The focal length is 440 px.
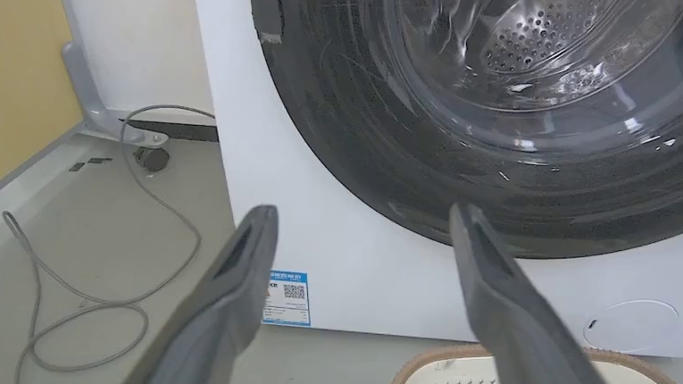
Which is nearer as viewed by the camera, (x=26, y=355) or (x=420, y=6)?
(x=420, y=6)

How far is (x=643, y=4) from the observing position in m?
0.36

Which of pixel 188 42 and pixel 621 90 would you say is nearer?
pixel 621 90

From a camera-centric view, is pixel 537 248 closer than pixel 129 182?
Yes

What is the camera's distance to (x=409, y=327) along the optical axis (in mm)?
595

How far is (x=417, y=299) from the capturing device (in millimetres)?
558

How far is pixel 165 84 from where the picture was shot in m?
1.04

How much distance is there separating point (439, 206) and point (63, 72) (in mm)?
904

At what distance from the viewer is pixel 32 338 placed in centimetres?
66.9

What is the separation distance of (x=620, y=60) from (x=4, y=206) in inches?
41.09

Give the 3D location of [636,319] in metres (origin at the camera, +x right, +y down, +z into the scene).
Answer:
(0.378, 0.165, 0.528)

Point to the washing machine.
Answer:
(225, 150)

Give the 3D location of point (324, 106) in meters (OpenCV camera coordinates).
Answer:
(-0.015, -0.073, 0.382)

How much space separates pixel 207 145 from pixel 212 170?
0.379 feet

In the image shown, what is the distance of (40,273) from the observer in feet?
2.54

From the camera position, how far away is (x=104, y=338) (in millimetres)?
664

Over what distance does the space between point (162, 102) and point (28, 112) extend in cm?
27.3

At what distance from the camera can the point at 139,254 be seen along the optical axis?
2.650 feet

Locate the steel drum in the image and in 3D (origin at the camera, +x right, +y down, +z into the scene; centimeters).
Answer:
[546, 33], at (19.0, -14.7, 39.1)
